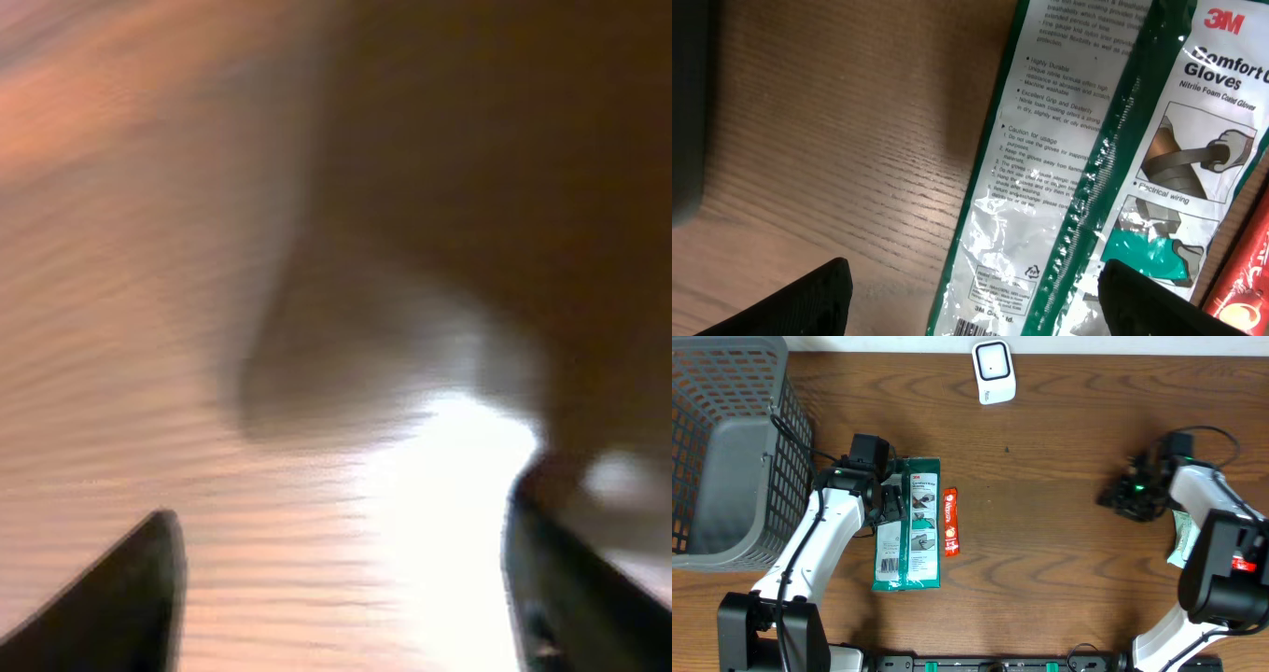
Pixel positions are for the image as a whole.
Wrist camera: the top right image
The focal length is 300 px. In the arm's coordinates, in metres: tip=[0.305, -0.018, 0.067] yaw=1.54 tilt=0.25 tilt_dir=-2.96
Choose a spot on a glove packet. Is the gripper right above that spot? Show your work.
Glove packet: pixel (1093, 168)
Spot straight below the gripper: (978, 206)
Offset right in the picture: about 0.056 m
Offset up in the picture: about 0.023 m
Picture right, in the arm's axes = (cos(yaw), sin(yaw)) = (cos(1.54), sin(1.54)) = (0.031, 1.000)
Picture up, in the arm's axes = (-sin(yaw), cos(yaw)) = (-1.000, 0.031)
Move = offset right * picture right + offset up * picture up = 0.056 * (0.031, 1.000) + 0.023 * (-1.000, 0.031) = (-0.021, 0.057) m
Target = tip + move = (0.305, -0.018) + (-0.021, 0.057) = (0.284, 0.039) m
Distance to move = sqrt((-0.021)^2 + 0.057^2) = 0.061 m
Lined up (within 0.02 m)? 0.061 >= 0.02, so no
